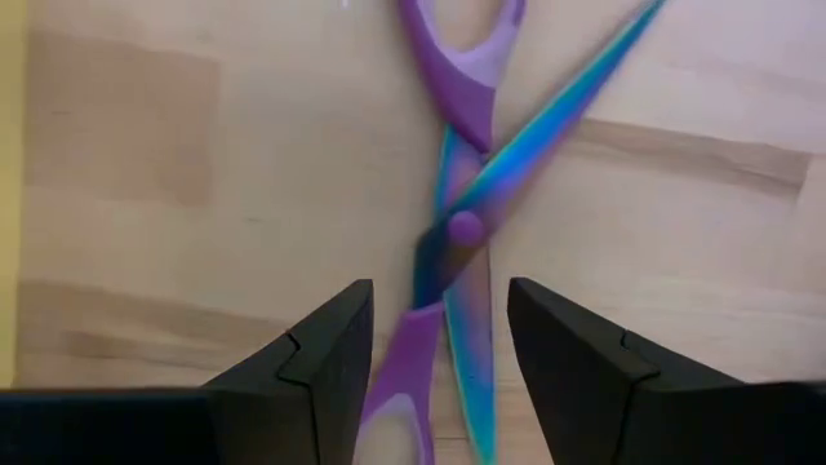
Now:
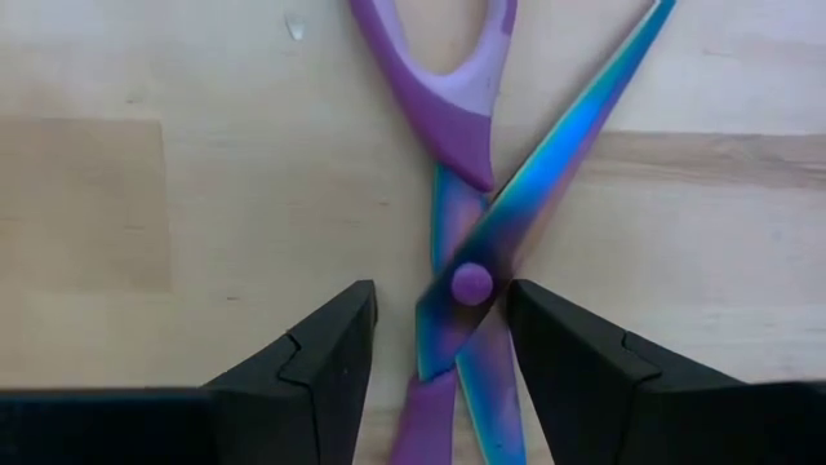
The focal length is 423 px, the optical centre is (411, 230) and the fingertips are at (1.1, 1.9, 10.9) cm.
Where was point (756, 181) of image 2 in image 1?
[704, 175]
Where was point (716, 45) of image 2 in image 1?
[688, 59]
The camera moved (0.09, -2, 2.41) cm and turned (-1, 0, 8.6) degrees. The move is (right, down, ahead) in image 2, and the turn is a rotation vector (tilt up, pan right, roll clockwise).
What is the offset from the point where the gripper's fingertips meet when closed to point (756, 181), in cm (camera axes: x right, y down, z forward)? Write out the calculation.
Same point in image 1: (704, 175)
Lens distortion: small
Corrected for the turn = (704, 175) rotated by (1, 0, -8.6) degrees = (693, 124)
Parallax in x = 693 - 756 = -63 px
Pixels from centre = 693 - 411 = 282 px
Depth = (focal length · move right - pixels from centre · move ahead) / parallax = (423 · 0.09 - 282 · 2.41) / (-63) = (38.07 - 679.62) / (-63) = -641.55 / (-63) = 10.2 cm
Right of the camera ≈ 8.5 cm
Down from the camera ≈ -1.2 cm
Offset = (right, down, depth) - fingertips = (8.5, -1.2, 10.2) - (1.1, 1.9, 10.9) = (7.4, -3.1, -0.7) cm
Would closing now pinch that exact spot? no
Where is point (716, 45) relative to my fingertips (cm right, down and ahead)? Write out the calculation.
Same point in image 1: (688, 59)
Lens distortion: small
Corrected for the turn = (688, 59) rotated by (1, 0, -8.6) degrees = (661, 10)
Parallax in x = 661 - 716 = -55 px
Pixels from centre = 661 - 411 = 250 px
Depth = (focal length · move right - pixels from centre · move ahead) / parallax = (423 · 0.09 - 250 · 2.41) / (-55) = (38.07 - 602.5) / (-55) = -564.43 / (-55) = 10.3 cm
Right of the camera ≈ 7.6 cm
Down from the camera ≈ -4.6 cm
Offset = (right, down, depth) - fingertips = (7.6, -4.6, 10.3) - (1.1, 1.9, 10.9) = (6.5, -6.5, -0.6) cm
Would closing now pinch that exact spot? no
